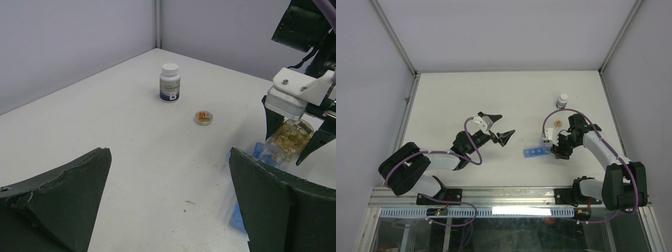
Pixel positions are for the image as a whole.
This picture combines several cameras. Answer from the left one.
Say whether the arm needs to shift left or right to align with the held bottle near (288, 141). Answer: Right, that's it.
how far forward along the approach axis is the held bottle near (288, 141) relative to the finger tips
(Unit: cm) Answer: Still 11.1 cm.
